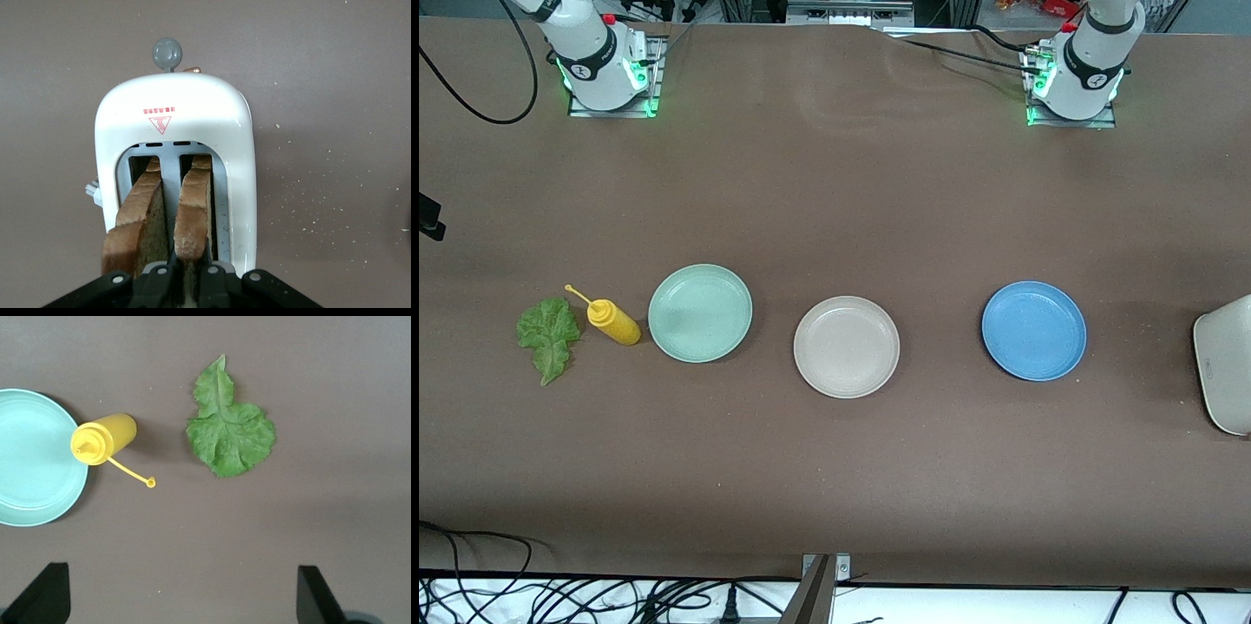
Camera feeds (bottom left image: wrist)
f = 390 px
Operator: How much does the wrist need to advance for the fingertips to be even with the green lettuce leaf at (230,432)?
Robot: 0.395 meters
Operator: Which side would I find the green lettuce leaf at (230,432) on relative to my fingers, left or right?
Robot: right
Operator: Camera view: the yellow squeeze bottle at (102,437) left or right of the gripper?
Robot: left
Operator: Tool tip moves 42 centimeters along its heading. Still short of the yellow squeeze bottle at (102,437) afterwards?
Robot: no
